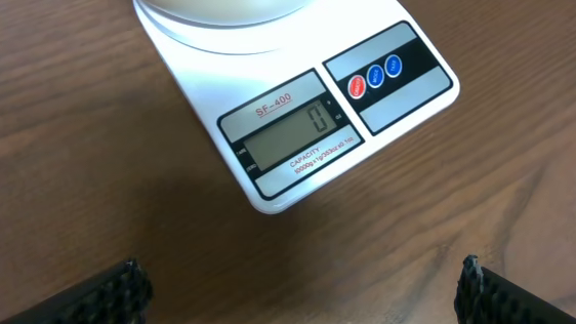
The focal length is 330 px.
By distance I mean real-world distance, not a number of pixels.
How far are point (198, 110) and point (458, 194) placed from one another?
0.161 meters

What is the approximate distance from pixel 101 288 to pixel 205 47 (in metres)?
0.156

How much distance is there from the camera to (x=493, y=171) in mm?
200

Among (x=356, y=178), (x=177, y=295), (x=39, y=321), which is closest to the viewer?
(x=39, y=321)

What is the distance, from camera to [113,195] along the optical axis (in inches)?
7.72

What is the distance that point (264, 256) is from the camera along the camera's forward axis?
0.183m

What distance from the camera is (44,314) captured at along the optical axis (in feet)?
0.215

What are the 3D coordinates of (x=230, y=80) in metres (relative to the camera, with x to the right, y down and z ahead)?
(-0.033, -0.048, 0.198)

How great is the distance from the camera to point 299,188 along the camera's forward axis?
0.598ft

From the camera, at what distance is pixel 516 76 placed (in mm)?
225

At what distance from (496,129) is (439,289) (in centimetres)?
11.2

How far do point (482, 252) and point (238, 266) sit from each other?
13.8cm

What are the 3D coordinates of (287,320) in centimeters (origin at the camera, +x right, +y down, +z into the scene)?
(0.0, 8.2, 17.2)

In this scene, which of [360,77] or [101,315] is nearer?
[101,315]

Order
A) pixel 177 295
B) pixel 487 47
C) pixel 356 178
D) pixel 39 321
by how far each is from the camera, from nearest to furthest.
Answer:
pixel 39 321
pixel 177 295
pixel 356 178
pixel 487 47

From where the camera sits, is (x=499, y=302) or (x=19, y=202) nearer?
(x=499, y=302)

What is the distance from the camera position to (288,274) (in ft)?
0.590

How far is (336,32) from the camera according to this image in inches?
8.27

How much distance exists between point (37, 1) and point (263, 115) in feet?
0.643

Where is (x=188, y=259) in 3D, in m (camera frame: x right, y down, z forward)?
(-0.054, 0.053, 0.183)

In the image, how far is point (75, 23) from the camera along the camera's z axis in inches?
9.50

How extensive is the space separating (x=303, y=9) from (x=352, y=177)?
11.1cm

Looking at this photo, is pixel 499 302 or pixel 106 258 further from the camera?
pixel 106 258
